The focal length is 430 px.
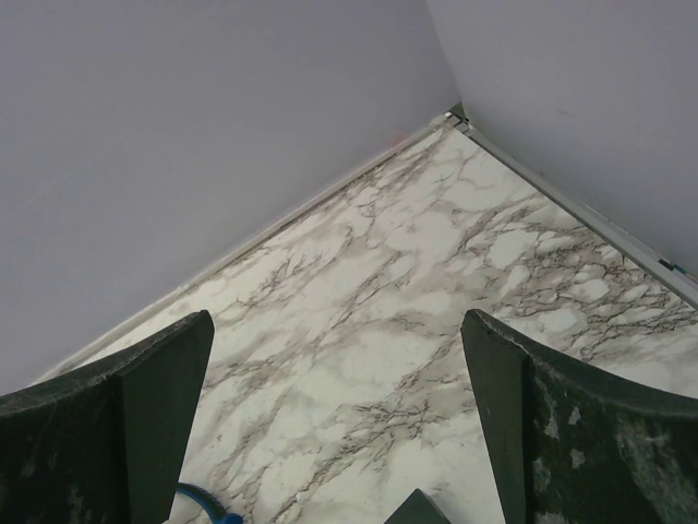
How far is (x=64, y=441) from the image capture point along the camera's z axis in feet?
0.244

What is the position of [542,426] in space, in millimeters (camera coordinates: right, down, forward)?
(38, 32, 85)

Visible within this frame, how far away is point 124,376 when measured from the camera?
9.3 centimetres

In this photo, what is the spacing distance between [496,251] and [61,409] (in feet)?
1.462

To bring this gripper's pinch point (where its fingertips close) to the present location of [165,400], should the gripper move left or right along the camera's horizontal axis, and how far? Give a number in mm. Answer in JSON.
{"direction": "left", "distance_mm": 44}

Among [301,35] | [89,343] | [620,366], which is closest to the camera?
[620,366]

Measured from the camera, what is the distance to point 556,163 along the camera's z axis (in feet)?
1.664

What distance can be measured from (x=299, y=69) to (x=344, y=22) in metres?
0.086

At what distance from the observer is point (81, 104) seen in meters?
0.534

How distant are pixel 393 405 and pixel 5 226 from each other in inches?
23.22

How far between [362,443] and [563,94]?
392 mm

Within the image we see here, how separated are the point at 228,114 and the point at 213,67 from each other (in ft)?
0.208

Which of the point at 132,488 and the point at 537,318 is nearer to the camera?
the point at 132,488

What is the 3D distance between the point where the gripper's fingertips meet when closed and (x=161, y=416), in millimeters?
62

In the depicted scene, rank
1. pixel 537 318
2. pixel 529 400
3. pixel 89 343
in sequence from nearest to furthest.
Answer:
pixel 529 400 → pixel 537 318 → pixel 89 343

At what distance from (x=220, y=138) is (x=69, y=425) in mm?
594

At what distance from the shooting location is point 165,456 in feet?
0.371

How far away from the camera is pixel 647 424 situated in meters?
0.055

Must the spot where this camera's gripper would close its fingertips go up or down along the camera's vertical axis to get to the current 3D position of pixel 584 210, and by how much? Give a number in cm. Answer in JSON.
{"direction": "up", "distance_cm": 7.9}

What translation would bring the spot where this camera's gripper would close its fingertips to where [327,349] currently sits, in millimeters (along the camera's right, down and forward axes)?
(-22, 77, 340)

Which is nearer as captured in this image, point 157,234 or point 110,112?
point 110,112

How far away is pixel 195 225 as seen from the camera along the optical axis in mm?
682

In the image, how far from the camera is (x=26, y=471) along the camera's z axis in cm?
6.6

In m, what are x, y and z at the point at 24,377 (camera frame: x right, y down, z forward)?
(-0.588, 0.201, 0.757)

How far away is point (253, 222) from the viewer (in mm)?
711

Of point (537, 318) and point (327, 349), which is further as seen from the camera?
point (327, 349)

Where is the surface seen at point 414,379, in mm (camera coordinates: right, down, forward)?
(61, 111, 416)
